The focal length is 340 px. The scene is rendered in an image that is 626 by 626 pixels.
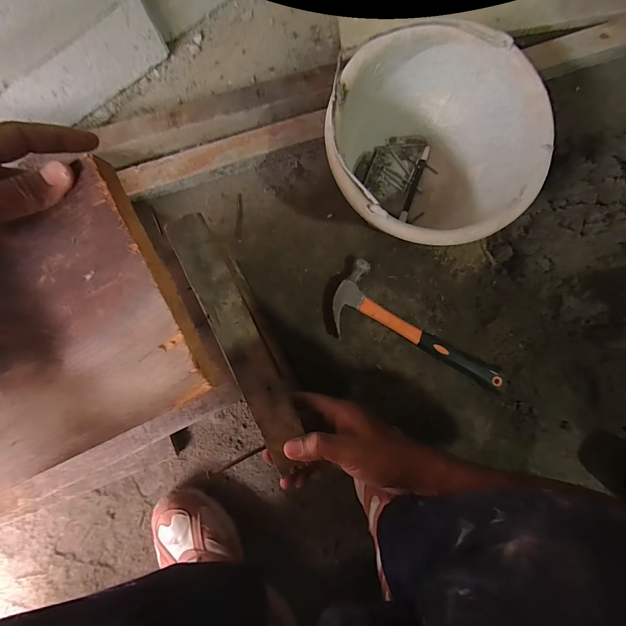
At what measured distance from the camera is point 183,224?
1.063 feet

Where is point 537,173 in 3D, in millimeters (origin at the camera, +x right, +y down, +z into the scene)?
(256, -159, 386)

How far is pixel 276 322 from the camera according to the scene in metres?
0.526

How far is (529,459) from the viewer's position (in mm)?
527

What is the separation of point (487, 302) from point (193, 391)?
470mm

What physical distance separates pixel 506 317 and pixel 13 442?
59.6cm

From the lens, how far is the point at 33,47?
1.403 feet

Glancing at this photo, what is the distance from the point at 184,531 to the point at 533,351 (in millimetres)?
571

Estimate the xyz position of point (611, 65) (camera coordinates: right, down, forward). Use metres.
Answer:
(0.488, -0.404, 0.554)

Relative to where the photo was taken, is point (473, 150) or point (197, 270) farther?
point (473, 150)

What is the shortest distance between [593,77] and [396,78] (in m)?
0.386

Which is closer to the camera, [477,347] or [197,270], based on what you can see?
[197,270]

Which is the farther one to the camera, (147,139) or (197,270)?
(147,139)

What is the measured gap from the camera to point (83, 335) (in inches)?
9.51

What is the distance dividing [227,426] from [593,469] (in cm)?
58.4

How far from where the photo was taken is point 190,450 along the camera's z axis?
531mm

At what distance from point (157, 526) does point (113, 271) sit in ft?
1.357

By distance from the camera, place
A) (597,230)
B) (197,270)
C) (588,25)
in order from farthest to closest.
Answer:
(588,25), (597,230), (197,270)

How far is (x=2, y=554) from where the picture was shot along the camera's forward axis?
20.54 inches

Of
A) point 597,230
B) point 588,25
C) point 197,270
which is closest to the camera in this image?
point 197,270

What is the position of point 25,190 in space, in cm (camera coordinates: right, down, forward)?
(-18.5, -7.9, 21.8)

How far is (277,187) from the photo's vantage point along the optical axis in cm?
54.4

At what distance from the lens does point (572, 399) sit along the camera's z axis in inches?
20.65
